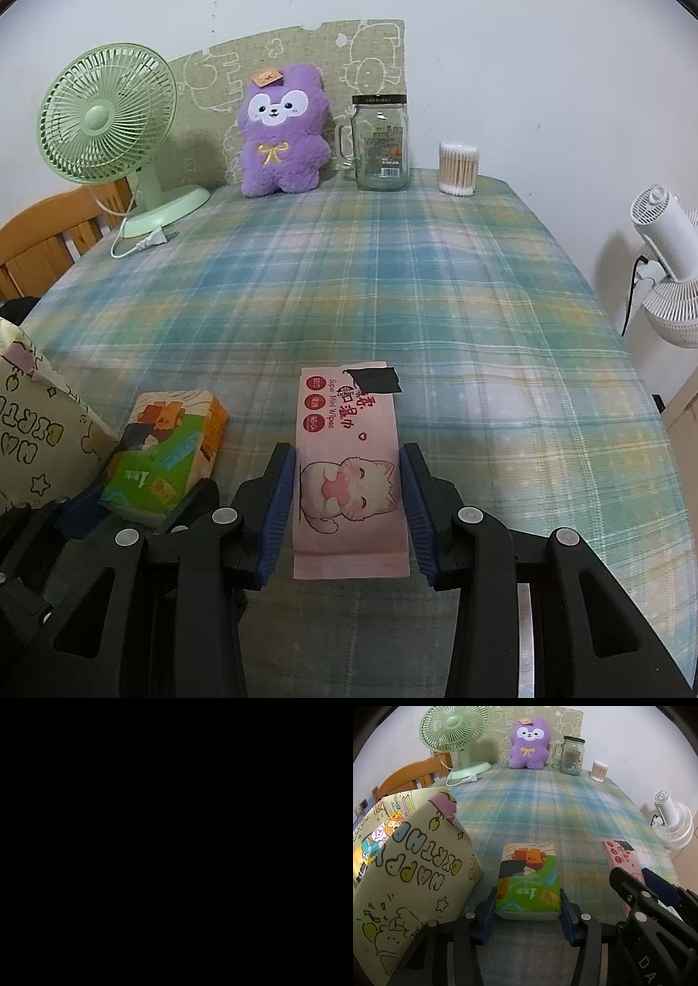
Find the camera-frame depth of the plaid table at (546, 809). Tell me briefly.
I'd estimate 8.4 inches.

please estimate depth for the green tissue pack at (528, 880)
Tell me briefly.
About 4.1 inches.

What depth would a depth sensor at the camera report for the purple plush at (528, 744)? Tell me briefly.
Somewhere near 12.3 inches.

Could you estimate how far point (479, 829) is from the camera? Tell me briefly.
I'd say 7.1 inches.

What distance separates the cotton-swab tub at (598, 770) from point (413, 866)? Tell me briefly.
I get 20.0 inches.

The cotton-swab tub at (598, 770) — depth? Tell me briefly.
Maybe 13.0 inches.

